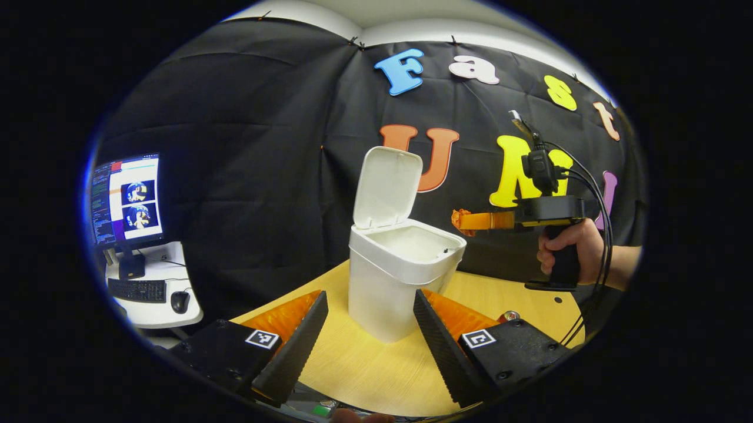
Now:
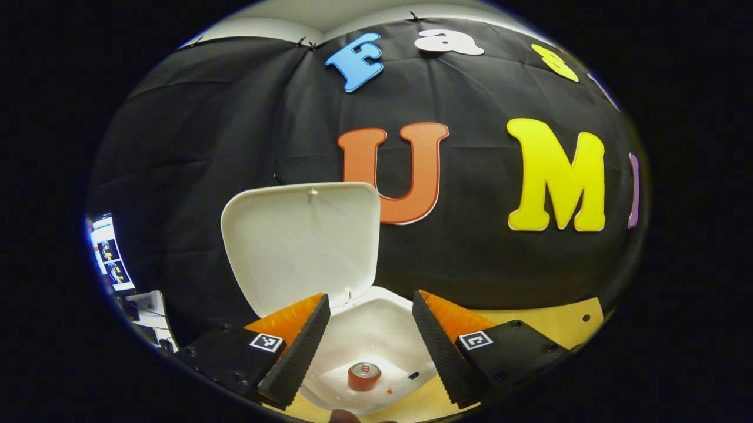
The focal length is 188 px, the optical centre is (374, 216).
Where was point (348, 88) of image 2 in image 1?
[392, 92]
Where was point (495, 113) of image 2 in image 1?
[492, 129]
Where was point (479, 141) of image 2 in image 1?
[477, 146]
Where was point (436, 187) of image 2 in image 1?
[445, 171]
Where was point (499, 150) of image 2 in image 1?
[490, 154]
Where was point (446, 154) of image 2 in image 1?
[455, 151]
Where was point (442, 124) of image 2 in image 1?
[455, 131]
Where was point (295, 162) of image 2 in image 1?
[342, 139]
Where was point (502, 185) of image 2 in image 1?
[488, 175]
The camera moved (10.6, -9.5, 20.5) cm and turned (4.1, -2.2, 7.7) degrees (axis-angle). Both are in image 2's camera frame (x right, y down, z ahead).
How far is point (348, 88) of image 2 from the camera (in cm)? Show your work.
Match in image 1: (392, 92)
Lens distortion: too large to triangulate
Estimated depth ≈ 46.9 cm
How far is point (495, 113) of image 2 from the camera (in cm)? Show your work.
Match in image 1: (492, 129)
Lens distortion: too large to triangulate
Estimated depth ≈ 31.8 cm
